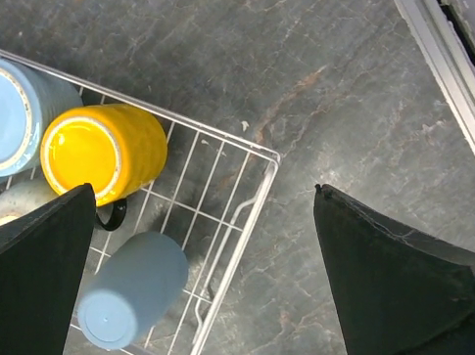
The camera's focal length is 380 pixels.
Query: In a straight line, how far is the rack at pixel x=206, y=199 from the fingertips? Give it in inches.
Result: 11.0 in
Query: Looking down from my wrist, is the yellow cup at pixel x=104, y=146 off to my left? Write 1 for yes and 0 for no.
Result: 1
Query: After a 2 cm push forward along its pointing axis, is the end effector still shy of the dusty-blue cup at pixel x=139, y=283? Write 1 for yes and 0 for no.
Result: 1
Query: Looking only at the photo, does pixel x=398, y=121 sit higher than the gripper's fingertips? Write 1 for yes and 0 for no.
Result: 1
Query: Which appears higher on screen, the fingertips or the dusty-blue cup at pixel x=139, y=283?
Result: the fingertips
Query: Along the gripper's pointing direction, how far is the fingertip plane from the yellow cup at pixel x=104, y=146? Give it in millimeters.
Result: 114 mm
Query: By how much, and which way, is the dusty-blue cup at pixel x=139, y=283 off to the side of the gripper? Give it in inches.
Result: left: 2.1 in
